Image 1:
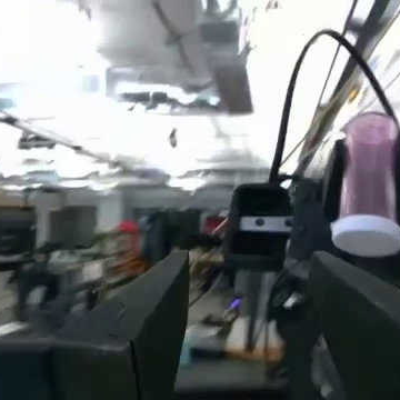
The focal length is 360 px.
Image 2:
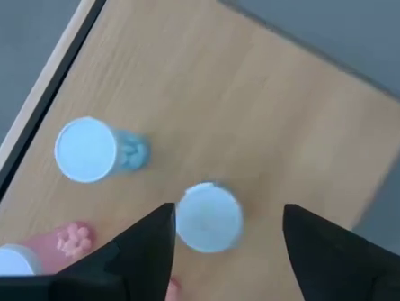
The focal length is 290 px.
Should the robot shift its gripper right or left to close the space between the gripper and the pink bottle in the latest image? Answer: Left.
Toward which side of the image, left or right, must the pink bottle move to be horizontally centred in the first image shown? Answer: Left.
